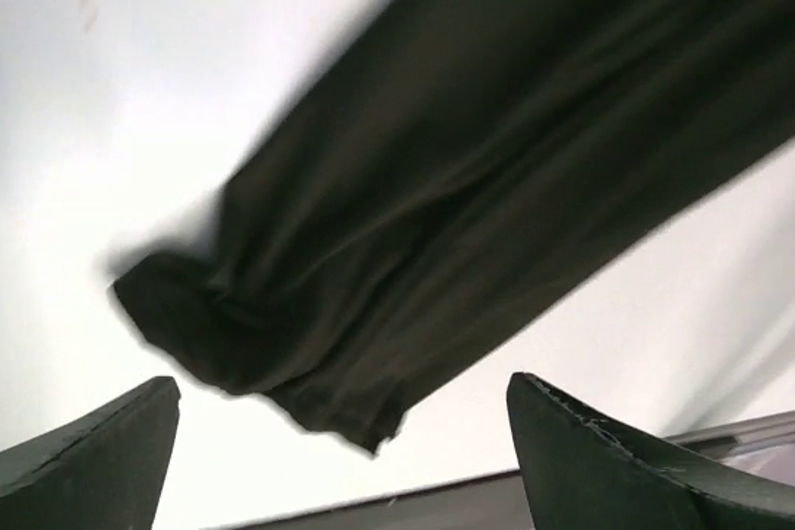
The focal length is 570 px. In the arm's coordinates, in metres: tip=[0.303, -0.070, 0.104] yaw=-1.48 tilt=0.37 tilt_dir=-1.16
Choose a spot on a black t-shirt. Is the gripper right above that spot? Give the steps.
Black t-shirt: at (489, 182)
Where the gripper would land: (255, 205)
Error right in the image ≈ 0.099 m
Error up in the image ≈ -0.010 m (measured in the arm's xy plane; from this camera angle, the point appears above the landing spot)
Image right, in the arm's axes = (cos(yaw), sin(yaw)) = (cos(-1.48), sin(-1.48)) = (0.091, -0.996)
Image up, in the arm's axes = (-sin(yaw), cos(yaw)) = (0.996, 0.091)
Move = error right × image right + error up × image up = 0.099 × (0.091, -0.996) + (-0.010) × (0.996, 0.091) = (-0.001, -0.100) m
Target = tip + move = (0.303, -0.070) + (-0.001, -0.100) = (0.302, -0.170) m
Distance to move = √((-0.001)² + (-0.100)²) = 0.100 m
Lined up (within 0.02 m)? 0.100 ≥ 0.02, so no
